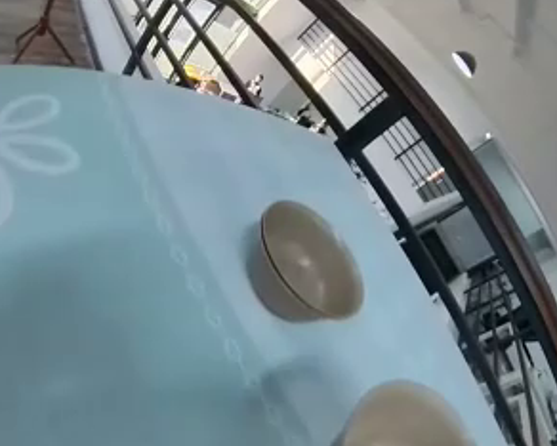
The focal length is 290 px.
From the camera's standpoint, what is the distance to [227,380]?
175mm

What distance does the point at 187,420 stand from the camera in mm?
142

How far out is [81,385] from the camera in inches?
4.88

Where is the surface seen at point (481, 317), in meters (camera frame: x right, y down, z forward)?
(2.527, 1.042, 2.894)

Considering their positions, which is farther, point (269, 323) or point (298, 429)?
point (269, 323)

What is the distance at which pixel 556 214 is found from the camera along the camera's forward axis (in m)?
4.203

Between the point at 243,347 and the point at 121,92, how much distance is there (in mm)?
293

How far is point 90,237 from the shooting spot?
0.610 feet

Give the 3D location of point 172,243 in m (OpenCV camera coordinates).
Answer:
(-0.082, 0.013, 0.227)

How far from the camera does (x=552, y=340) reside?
1.469 feet

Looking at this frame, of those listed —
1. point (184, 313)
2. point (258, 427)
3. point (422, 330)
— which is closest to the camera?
point (258, 427)

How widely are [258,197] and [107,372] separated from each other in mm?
243

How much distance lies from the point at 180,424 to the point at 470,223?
278.67 inches

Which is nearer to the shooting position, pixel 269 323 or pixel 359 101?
pixel 269 323

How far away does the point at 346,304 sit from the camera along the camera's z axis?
239 millimetres

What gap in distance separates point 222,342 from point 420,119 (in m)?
0.696

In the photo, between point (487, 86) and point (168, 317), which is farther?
point (487, 86)

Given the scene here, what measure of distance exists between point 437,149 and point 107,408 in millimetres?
754

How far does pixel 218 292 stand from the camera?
8.73 inches

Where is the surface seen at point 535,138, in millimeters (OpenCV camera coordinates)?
(4594, -1981, 4318)

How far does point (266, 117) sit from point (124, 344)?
444mm

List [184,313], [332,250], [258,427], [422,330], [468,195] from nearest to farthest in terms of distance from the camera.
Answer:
[258,427] → [184,313] → [332,250] → [422,330] → [468,195]

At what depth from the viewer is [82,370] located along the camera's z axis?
0.426 ft
